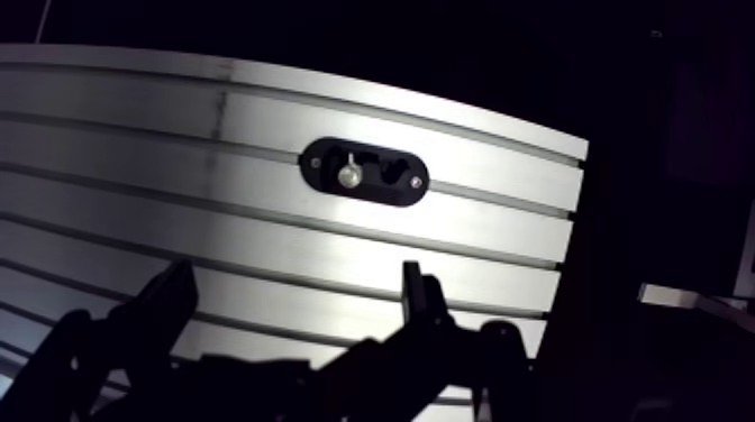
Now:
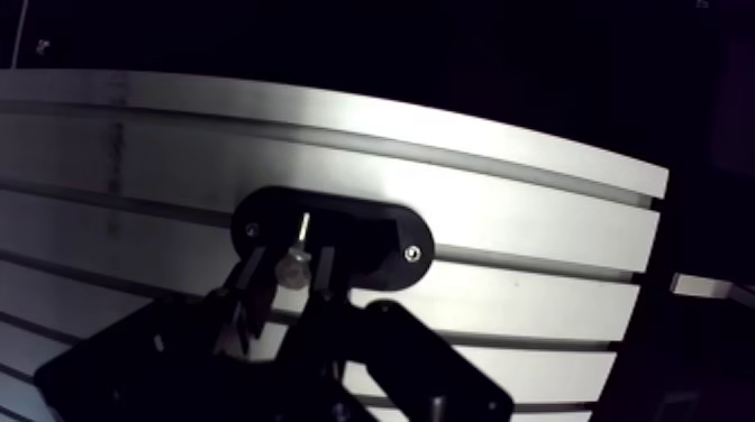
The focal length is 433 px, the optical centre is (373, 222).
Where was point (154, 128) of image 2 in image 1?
[250, 96]
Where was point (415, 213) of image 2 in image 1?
[418, 158]
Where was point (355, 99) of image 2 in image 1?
[383, 87]
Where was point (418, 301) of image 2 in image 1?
[417, 217]
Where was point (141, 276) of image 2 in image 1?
[228, 197]
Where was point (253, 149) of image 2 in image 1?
[318, 114]
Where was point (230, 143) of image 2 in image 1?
[303, 109]
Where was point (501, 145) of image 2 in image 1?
[472, 119]
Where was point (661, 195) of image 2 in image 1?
[583, 158]
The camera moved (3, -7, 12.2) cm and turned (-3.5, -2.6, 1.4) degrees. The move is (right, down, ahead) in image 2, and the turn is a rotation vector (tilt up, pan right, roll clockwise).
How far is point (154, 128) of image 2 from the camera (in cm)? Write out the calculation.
Match in image 1: (250, 96)
Lens distortion: too large to triangulate
Depth by eye ≈ 20.5 cm
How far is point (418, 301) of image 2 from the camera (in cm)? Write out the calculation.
Match in image 1: (417, 217)
Lens distortion: small
Corrected for the turn = (417, 217) rotated by (3.5, 2.6, -1.4) degrees = (437, 189)
Disparity in y = 189 − 301 = -112 px
Pixels from centre = 189 − 222 = -33 px
Depth = (focal length × move down − pixels from centre × move ahead) / disparity = (433 × (-7) − (-33) × 12.2) / (-112) = (-3031 − (-402.6)) / (-112) = -2628.4 / (-112) = 23.5 cm
